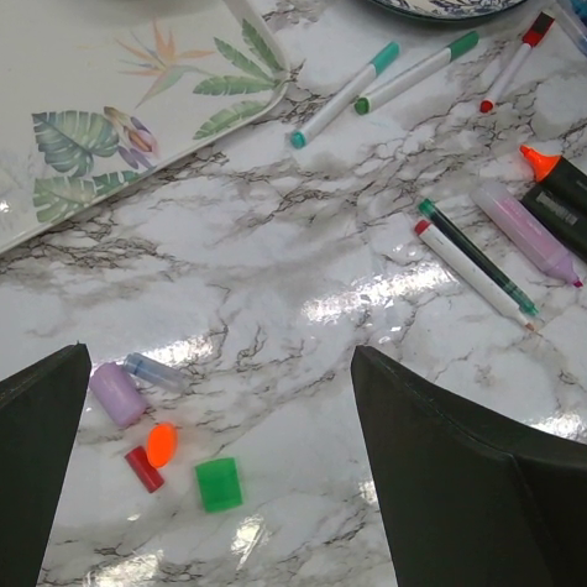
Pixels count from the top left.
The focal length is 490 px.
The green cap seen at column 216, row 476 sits 19.3 cm from the gripper's fingertips.
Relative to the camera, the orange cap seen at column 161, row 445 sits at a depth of 31.1 cm.
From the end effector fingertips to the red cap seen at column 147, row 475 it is 20.2 cm.
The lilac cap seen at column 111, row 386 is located 19.2 cm from the end effector's fingertips.
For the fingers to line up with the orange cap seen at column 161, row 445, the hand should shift 4.5 cm left.
